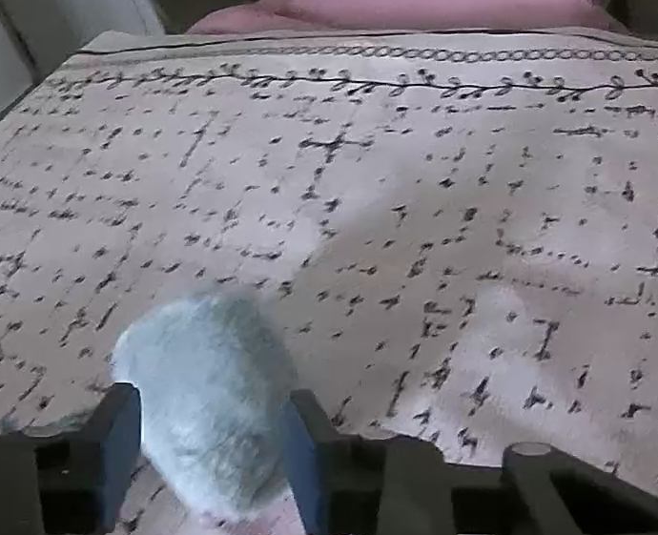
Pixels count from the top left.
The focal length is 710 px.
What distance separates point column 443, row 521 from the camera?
3.0 inches
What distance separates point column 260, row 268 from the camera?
15.1 inches
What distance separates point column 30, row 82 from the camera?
63.7 inches
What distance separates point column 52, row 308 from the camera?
16.0 inches
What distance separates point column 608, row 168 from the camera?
13.7 inches
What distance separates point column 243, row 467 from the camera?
9.5 inches
